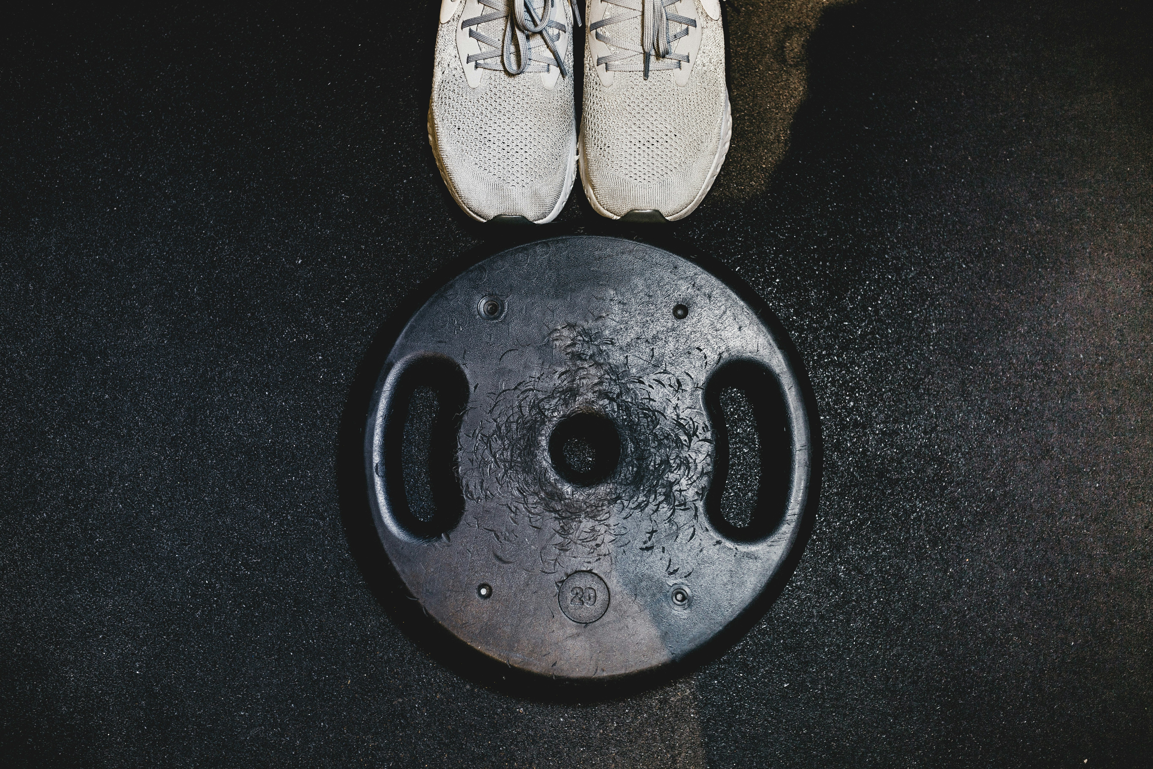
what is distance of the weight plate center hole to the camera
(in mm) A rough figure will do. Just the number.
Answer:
597
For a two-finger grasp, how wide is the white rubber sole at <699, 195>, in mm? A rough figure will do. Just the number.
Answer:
108
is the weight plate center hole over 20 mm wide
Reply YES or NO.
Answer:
YES.
